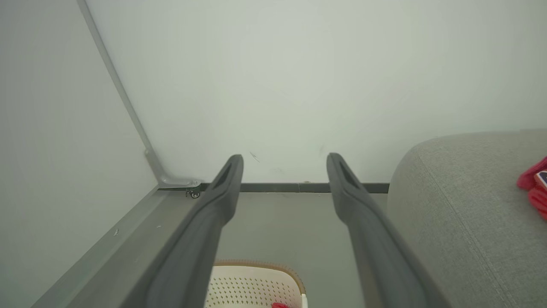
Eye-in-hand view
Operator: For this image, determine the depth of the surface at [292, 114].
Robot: Approximately 711 mm
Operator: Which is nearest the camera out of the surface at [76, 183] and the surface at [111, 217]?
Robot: The surface at [76, 183]
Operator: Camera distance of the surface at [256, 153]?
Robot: Approximately 835 mm
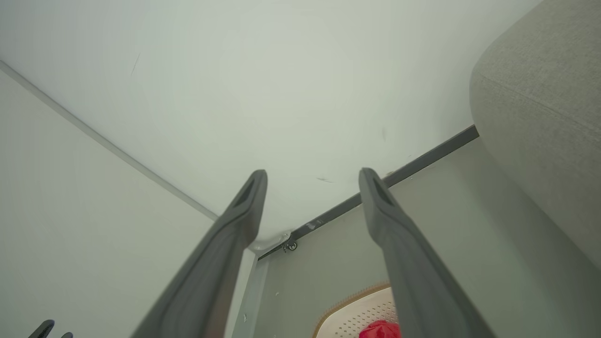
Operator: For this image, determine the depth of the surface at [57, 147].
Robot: Approximately 753 mm
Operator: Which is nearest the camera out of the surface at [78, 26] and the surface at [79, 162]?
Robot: The surface at [78, 26]
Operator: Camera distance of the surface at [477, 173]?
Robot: Approximately 622 mm
